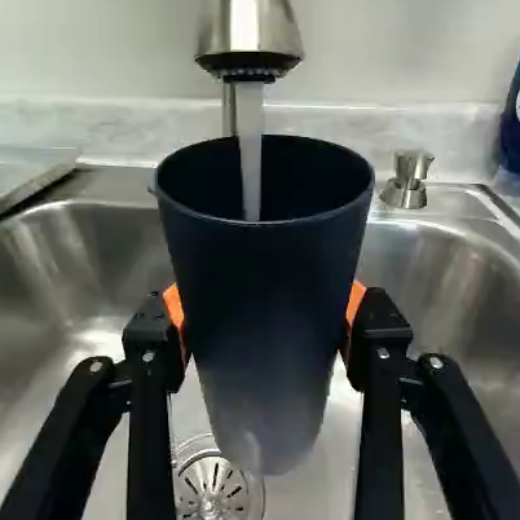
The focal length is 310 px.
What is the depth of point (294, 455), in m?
0.150
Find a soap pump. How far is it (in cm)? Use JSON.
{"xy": [408, 179], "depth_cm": 34.8}
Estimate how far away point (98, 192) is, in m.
0.397
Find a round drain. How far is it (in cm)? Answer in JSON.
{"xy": [212, 489], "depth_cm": 30.9}
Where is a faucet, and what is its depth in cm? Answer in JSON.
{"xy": [249, 23], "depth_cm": 12.6}
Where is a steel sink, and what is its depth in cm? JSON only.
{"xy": [471, 312], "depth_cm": 30.2}
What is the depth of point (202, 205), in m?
0.142
